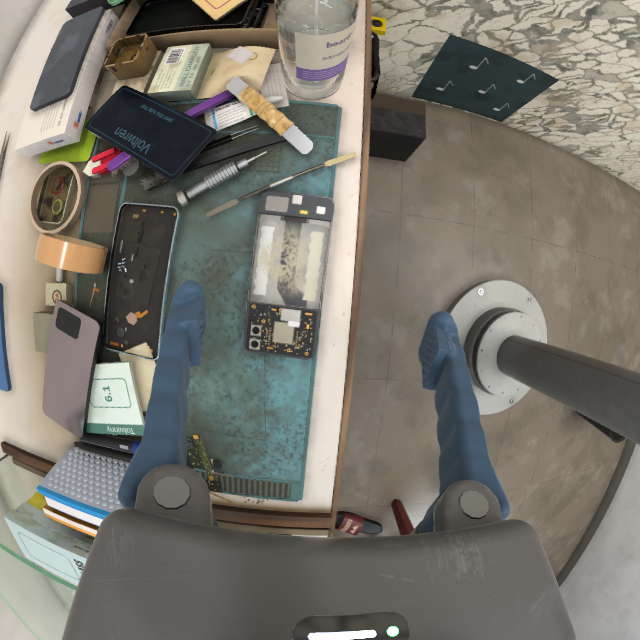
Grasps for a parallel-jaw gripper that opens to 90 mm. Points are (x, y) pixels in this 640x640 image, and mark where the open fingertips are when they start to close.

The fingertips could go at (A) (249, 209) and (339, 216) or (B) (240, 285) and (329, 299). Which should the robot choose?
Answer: B

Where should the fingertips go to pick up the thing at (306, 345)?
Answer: [[241, 271], [331, 280]]

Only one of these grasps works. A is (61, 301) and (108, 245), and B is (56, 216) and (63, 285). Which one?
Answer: B

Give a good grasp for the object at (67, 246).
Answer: [[65, 276], [76, 230]]

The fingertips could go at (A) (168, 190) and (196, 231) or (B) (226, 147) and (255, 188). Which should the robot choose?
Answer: B

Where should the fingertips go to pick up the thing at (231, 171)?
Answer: [[212, 167], [232, 187]]

